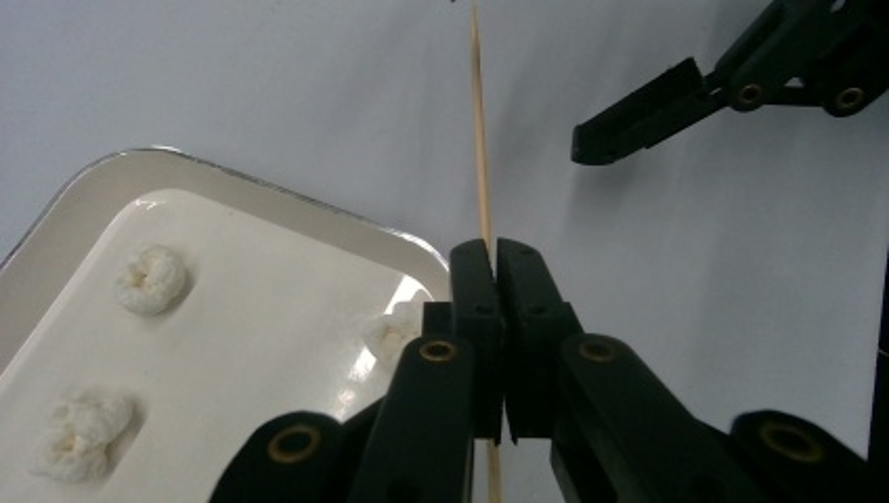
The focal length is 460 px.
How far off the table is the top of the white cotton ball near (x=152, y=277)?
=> 0.6 in.
